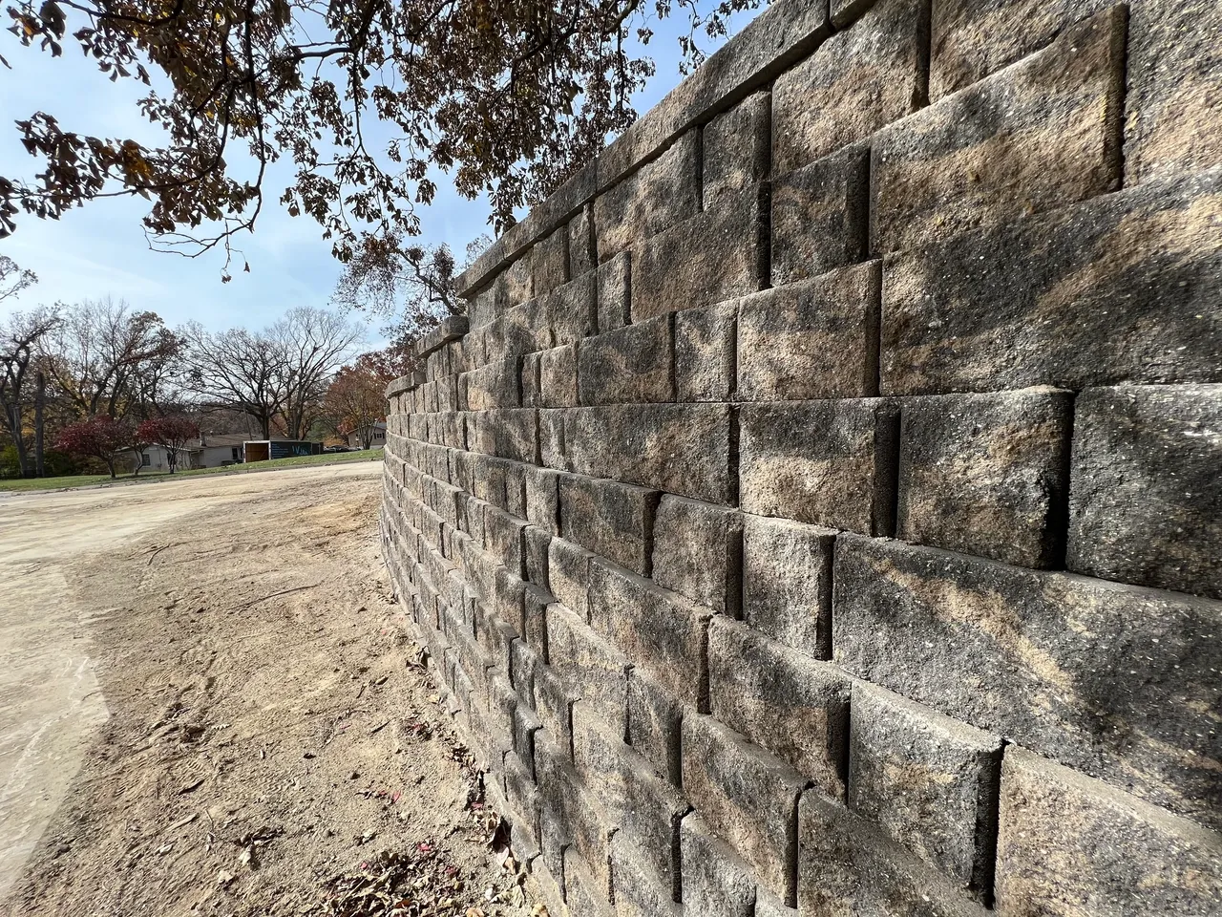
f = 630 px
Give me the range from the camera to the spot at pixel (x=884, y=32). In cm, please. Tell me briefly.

Its depth is about 68.1 cm.

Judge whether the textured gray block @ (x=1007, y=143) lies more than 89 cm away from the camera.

No.

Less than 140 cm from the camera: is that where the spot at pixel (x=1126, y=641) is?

Yes.

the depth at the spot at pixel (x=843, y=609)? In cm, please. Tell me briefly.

The spot at pixel (x=843, y=609) sits about 69.4 cm away.

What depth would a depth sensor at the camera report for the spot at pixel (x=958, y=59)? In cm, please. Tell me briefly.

Maybe 66.6 cm.

